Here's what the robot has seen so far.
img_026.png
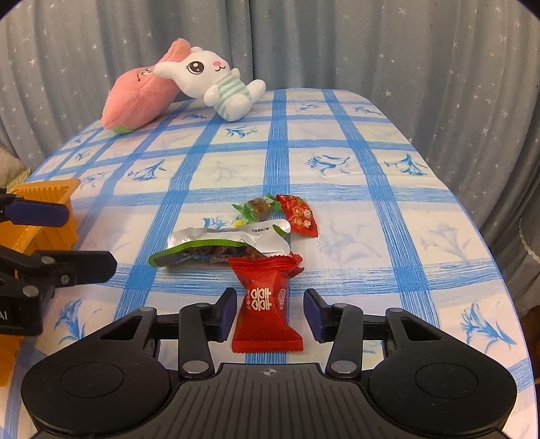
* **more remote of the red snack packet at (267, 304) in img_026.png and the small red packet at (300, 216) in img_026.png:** the small red packet
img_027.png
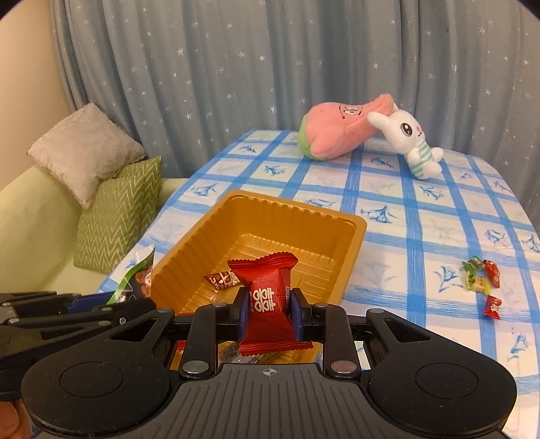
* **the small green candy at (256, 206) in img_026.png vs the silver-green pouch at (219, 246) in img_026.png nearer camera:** the silver-green pouch
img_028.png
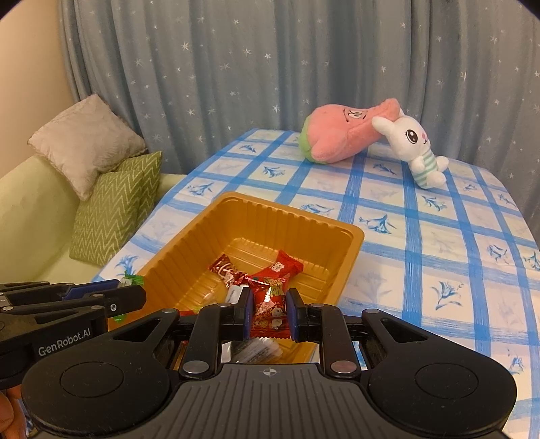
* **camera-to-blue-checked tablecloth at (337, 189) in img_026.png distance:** 26.6 cm
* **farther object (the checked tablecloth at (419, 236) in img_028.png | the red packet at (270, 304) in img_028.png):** the checked tablecloth
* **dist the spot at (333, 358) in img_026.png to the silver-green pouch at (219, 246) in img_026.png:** 14.0 cm
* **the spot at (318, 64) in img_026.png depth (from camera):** 56.3 cm
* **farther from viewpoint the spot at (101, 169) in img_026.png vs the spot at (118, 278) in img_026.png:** the spot at (101, 169) in img_026.png
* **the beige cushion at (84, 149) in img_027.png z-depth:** 80.7 cm
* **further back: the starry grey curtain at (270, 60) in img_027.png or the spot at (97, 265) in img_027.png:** the spot at (97, 265) in img_027.png
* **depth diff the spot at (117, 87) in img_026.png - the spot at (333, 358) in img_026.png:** 32.1 cm
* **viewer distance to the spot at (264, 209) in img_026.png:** 23.7 cm
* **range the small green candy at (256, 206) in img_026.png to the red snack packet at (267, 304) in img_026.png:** 11.3 cm
